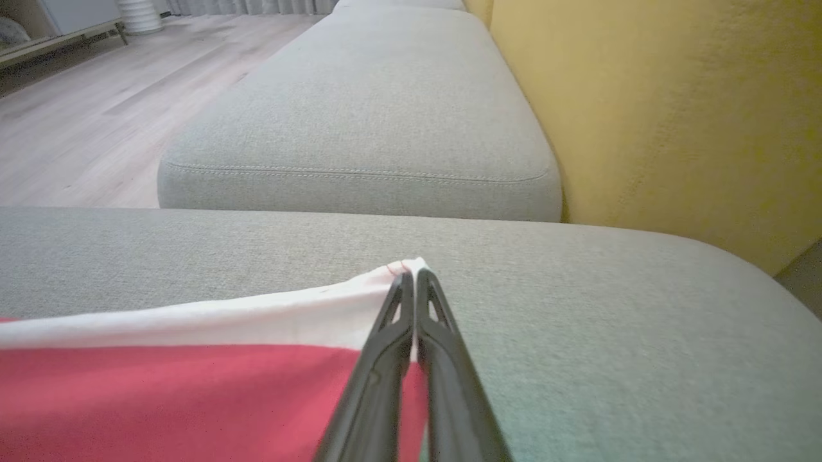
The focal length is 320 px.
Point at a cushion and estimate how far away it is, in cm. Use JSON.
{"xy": [377, 124], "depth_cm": 41.8}
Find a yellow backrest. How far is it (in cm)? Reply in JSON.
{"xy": [672, 85], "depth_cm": 28.7}
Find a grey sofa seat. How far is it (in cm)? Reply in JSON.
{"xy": [646, 347], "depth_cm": 18.2}
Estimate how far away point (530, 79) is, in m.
0.627
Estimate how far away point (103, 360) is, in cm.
14.9
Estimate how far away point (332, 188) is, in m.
0.389
